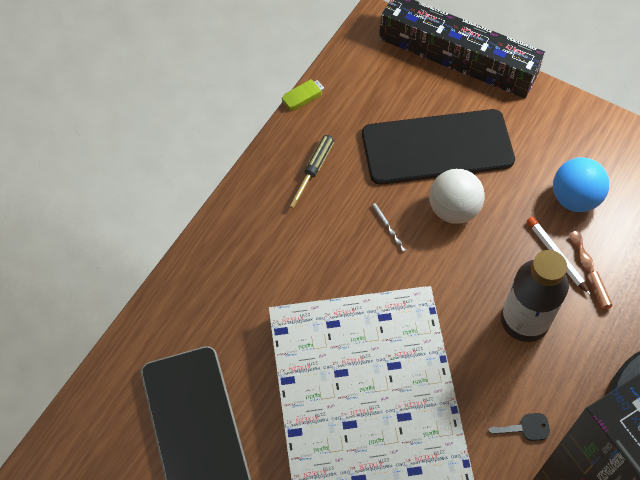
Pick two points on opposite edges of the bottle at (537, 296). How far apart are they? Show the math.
True size ≈ 4.6 cm
Endpoints: (513, 284), (559, 307)
Size in pixels = √((559 - 513)² + (307 - 284)²) = 51 px
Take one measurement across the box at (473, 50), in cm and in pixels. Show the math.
True size ≈ 18.7 cm
Endpoints: (382, 14), (536, 75)
Size in pixels = √((536 - 382)² + (75 - 14)²) = 166 px
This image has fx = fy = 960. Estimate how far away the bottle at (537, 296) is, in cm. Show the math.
Distance from the camera = focal length · true size / size in pixels = 960 · 4.6 / 51 = 86.6 cm
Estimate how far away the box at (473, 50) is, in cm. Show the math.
Distance from the camera = focal length · true size / size in pixels = 960 · 18.7 / 166 = 108.1 cm
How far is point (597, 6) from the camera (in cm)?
220.3
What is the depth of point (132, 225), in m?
1.929
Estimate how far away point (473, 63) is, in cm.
108.7
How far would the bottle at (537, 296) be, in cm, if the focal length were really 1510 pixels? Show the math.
Distance from the camera = focal length · true size / size in pixels = 1510 · 4.6 / 51 = 136.2 cm
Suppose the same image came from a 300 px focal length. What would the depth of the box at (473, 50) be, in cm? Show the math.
Distance from the camera = focal length · true size / size in pixels = 300 · 18.7 / 166 = 33.8 cm
